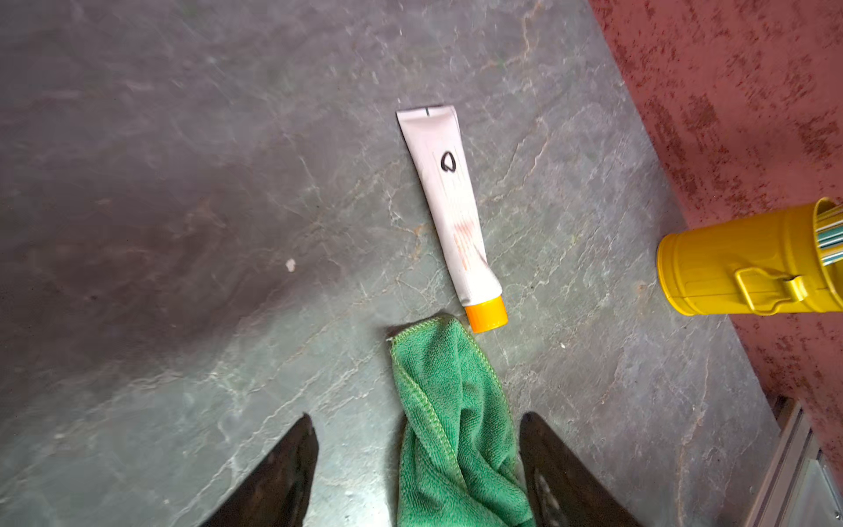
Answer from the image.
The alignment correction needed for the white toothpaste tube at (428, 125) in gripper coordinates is 0.3 in to the right and 2.8 in up.
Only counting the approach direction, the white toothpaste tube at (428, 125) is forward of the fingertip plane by 7.6 in.
